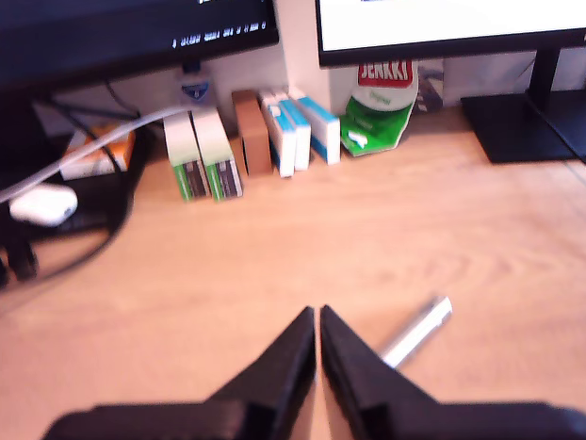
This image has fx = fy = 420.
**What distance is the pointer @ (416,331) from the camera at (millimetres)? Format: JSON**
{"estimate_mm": 282}

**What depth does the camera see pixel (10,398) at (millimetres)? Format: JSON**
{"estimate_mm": 285}

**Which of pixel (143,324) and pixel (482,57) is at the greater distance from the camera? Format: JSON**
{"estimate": "pixel (482,57)"}

